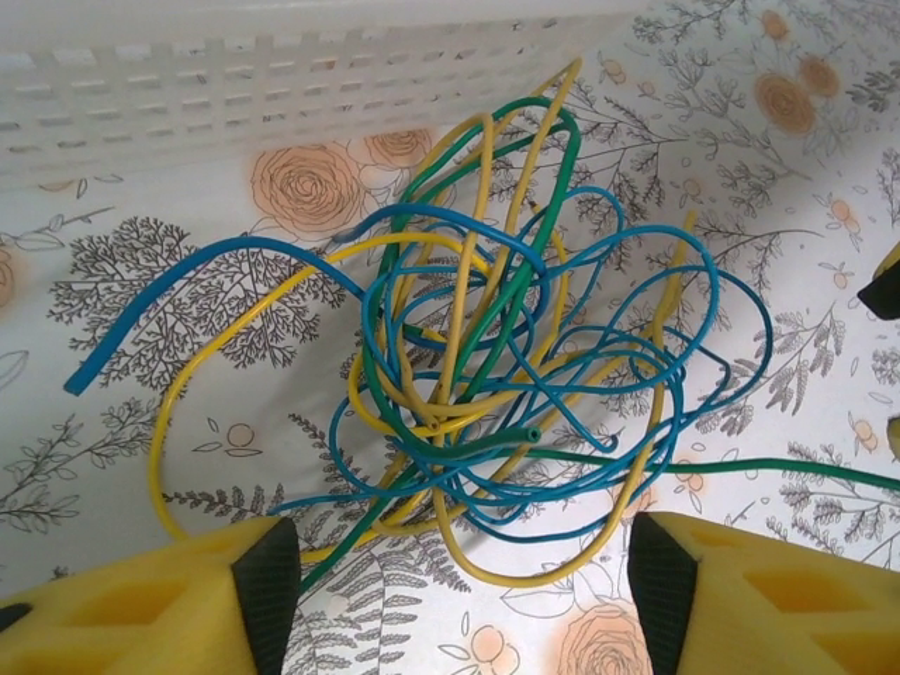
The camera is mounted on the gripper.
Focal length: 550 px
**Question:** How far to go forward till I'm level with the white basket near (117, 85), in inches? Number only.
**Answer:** 2.8

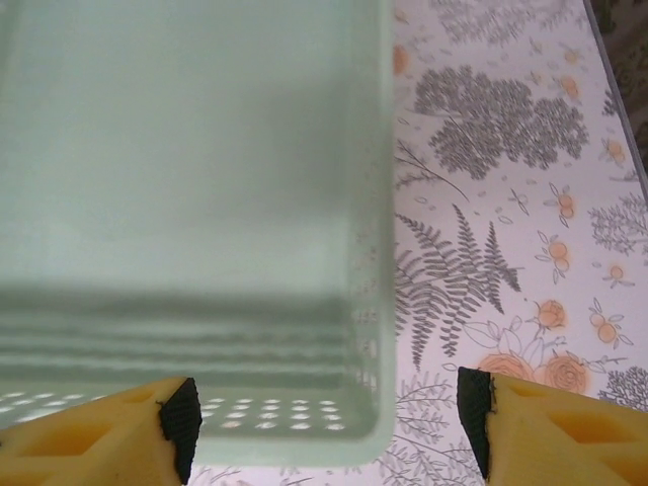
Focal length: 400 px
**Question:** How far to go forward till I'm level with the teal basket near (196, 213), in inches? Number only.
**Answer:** 6.6

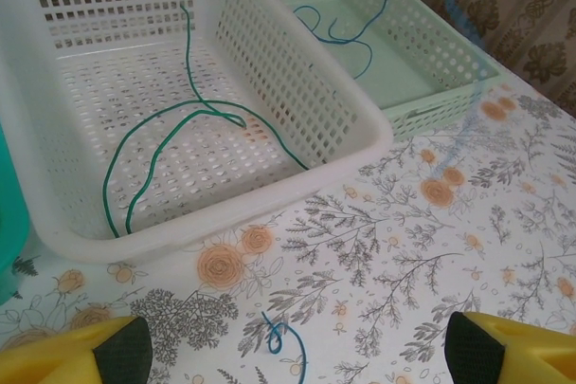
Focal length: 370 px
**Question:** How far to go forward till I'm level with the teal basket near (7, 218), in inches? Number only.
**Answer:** 4.0

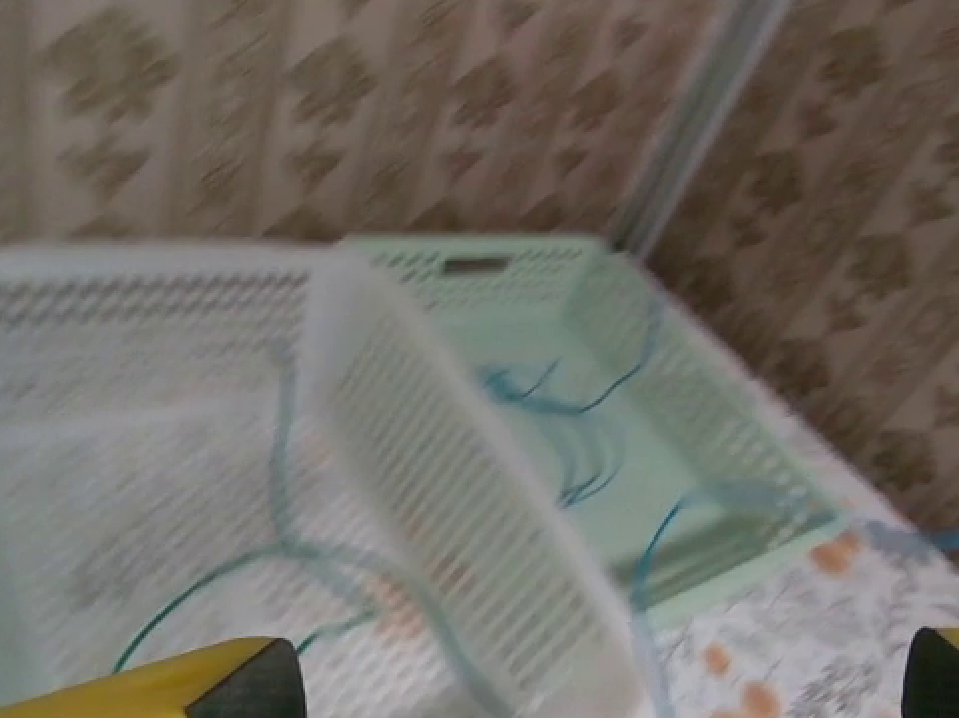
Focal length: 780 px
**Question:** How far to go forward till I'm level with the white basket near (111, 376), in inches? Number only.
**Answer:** 12.8

